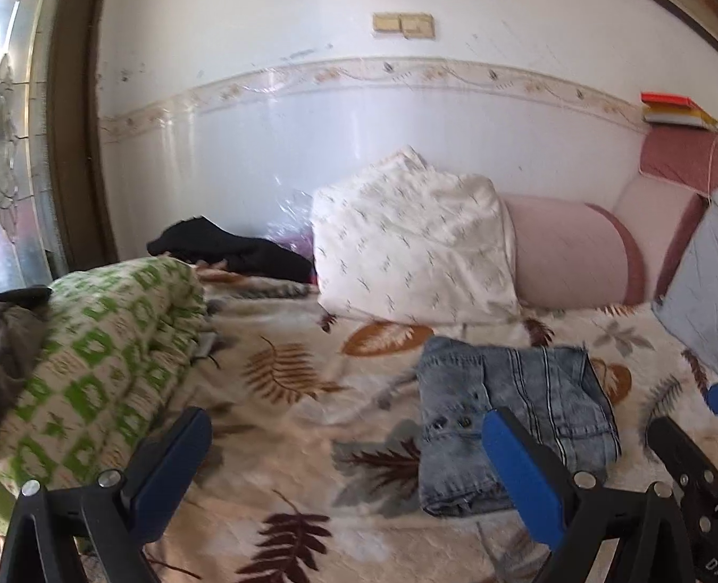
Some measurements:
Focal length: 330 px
Which is the more distant of the pants seen at (499, 378) and the point at (497, 310)? the point at (497, 310)
Judging from the image, how far is the rolled green-patterned quilt seen at (101, 358) from the pants seen at (499, 378) (meters)? approximately 0.425 m
Which of the rolled green-patterned quilt seen at (101, 358) or the point at (459, 140) is the shorter distance from the camera? the rolled green-patterned quilt seen at (101, 358)
Range to the point at (290, 418) (meters)? approximately 0.353 m
